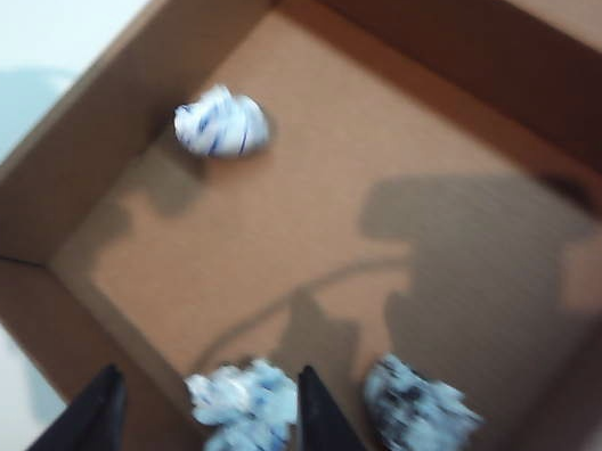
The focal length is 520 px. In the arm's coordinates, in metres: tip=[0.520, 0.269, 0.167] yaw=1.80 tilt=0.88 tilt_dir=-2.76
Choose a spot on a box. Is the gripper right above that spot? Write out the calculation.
Box: pixel (426, 214)
Spot straight below the gripper: (299, 371)
Error right in the picture: about 0.054 m
Error up in the picture: about 0.063 m
Picture right, in the arm's axes = (cos(yaw), sin(yaw)) = (cos(1.80), sin(1.80)) = (-0.227, 0.974)
Picture up, in the arm's axes = (-sin(yaw), cos(yaw)) = (-0.974, -0.227)
Move = error right * picture right + error up * picture up = 0.054 * (-0.227, 0.974) + 0.063 * (-0.974, -0.227) = (-0.074, 0.038) m
Goal = tip + move = (0.520, 0.269) + (-0.074, 0.038) = (0.446, 0.307) m
Distance to move = sqrt((-0.074)^2 + 0.038^2) = 0.083 m
Lined up (within 0.02 m)? 0.083 >= 0.02, so no
